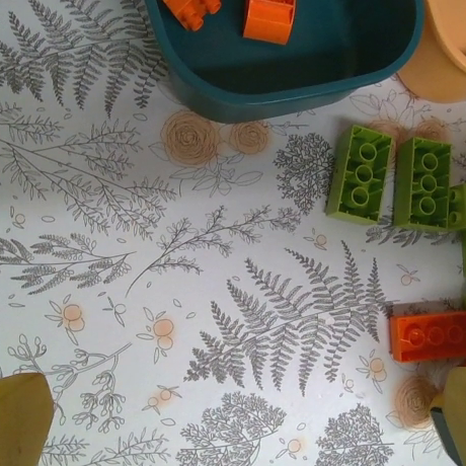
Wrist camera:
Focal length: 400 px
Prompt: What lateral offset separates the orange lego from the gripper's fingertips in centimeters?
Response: 13.9 to the right

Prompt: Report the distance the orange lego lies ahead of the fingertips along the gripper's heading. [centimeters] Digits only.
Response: 15.8

